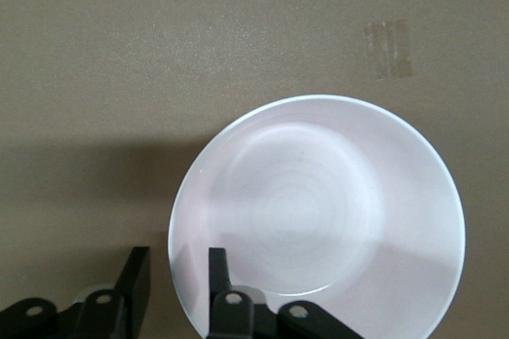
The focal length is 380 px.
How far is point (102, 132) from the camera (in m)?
0.19
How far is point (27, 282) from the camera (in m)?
0.19
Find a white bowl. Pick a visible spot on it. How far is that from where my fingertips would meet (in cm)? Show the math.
Where the fingertips would meet: at (178, 269), depth: about 16.4 cm
White bowl: at (330, 201), depth: about 19.4 cm
Ahead = object depth - fingertip depth = 19.4 - 16.4 = 3.0 cm
Right of the fingertips: about 7.6 cm
Down from the fingertips: about -2.4 cm
Distance = sqrt(ahead^2 + right^2 + down^2) = sqrt(3.0^2 + 7.6^2 + (-2.4)^2) = 8.5 cm
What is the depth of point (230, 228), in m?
0.19
